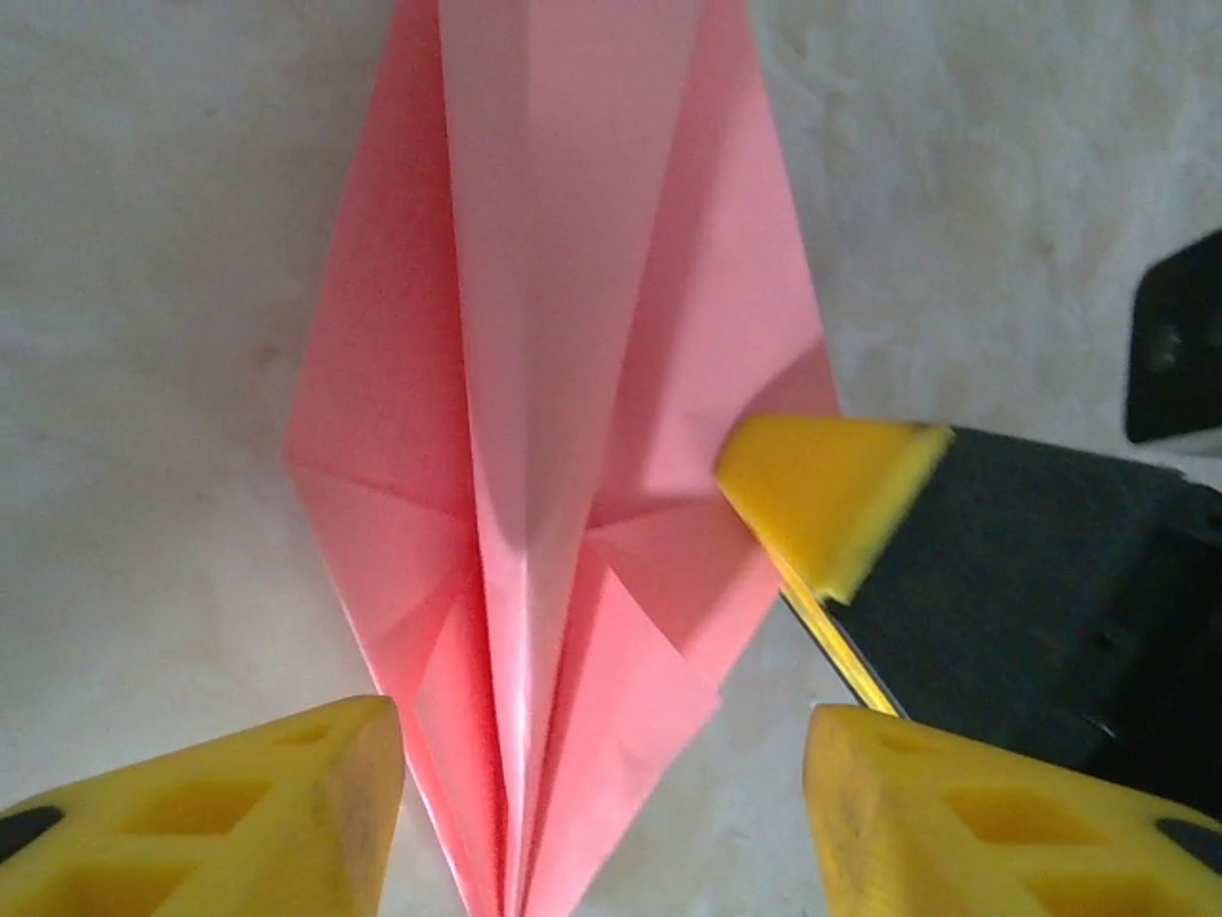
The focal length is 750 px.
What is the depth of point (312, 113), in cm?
12.3
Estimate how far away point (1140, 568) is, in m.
0.11
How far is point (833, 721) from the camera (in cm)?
8.5
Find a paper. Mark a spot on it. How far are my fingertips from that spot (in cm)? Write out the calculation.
Where the fingertips would meet: at (605, 739), depth: about 9.4 cm
Paper: at (527, 453), depth: about 12.4 cm
Forward = object depth - fingertip depth = 12.4 - 9.4 = 3.0 cm
Right of the fingertips: about -1.2 cm
Down from the fingertips: about -3.6 cm
Straight-line distance = sqrt(forward^2 + right^2 + down^2) = sqrt(3.0^2 + (-1.2)^2 + (-3.6)^2) = 4.8 cm
